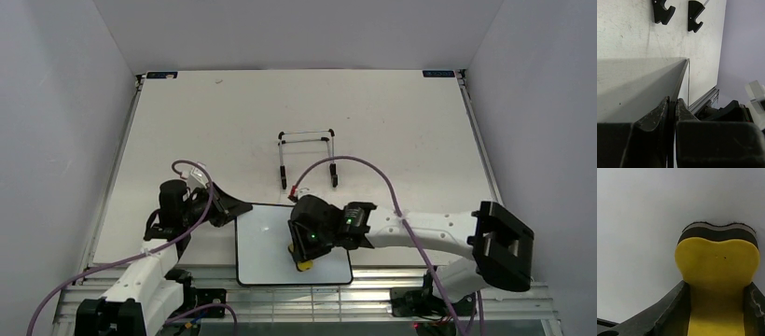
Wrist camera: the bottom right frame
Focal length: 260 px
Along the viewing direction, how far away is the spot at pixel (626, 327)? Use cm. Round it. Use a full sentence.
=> The spot at pixel (626, 327) is at a depth of 9 cm.
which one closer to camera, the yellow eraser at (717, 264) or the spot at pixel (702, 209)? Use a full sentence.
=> Of the yellow eraser at (717, 264) and the spot at pixel (702, 209), the shallower in depth is the yellow eraser at (717, 264).
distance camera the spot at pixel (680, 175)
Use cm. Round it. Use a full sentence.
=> In camera coordinates, the spot at pixel (680, 175) has a depth of 15 cm.
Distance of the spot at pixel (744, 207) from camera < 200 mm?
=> yep
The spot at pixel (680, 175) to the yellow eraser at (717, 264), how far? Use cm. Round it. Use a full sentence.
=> The distance separating the spot at pixel (680, 175) and the yellow eraser at (717, 264) is roughly 6 cm.
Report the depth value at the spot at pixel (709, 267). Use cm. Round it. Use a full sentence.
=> The spot at pixel (709, 267) lies at roughly 13 cm from the camera.
